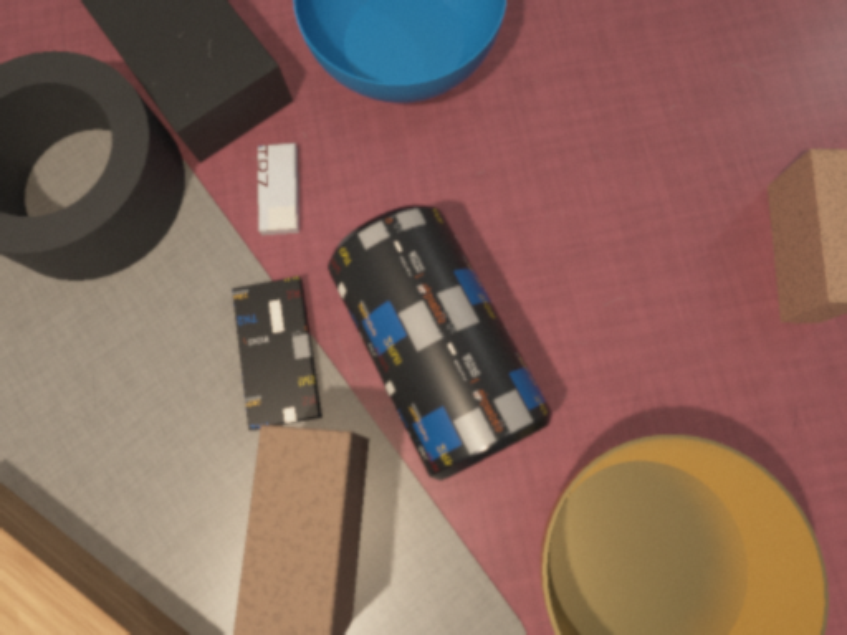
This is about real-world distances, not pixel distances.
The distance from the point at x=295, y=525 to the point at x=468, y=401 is 3 inches.
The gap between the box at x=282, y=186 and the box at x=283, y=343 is 1 inch.
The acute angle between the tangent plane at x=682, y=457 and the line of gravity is 15 deg.
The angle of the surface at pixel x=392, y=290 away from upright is 72 deg.
